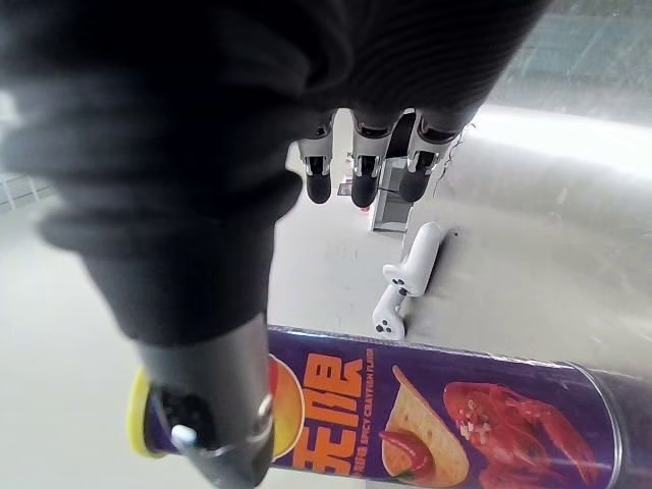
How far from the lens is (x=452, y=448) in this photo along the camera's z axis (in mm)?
124

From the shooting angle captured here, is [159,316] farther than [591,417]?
No

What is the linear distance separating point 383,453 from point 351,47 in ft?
0.46

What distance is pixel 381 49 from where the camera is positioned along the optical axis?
6.1cm

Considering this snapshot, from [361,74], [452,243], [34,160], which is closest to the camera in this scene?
[34,160]

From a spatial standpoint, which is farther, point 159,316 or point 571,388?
point 571,388

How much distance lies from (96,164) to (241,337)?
0.04m

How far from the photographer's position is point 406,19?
0.06 m

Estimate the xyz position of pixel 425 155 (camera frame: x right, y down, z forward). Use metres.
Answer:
(0.052, -0.049, 0.150)

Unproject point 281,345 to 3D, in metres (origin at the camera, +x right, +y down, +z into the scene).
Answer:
(-0.016, 0.041, 0.139)

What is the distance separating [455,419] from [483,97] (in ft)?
0.39

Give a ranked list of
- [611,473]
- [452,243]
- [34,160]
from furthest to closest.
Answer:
[452,243]
[611,473]
[34,160]

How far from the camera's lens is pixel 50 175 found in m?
0.04

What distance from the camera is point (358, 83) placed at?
0.225 feet

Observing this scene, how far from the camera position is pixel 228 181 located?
0.05 meters

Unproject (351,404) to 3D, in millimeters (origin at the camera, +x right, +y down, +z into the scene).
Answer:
(14, 62, 128)

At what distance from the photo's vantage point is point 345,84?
6.8 centimetres

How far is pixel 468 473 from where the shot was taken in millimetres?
124

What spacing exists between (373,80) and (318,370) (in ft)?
0.36

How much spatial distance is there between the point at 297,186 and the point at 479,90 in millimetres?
53

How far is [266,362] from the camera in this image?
0.08 m

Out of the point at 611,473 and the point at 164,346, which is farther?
the point at 611,473

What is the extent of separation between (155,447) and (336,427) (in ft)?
0.24
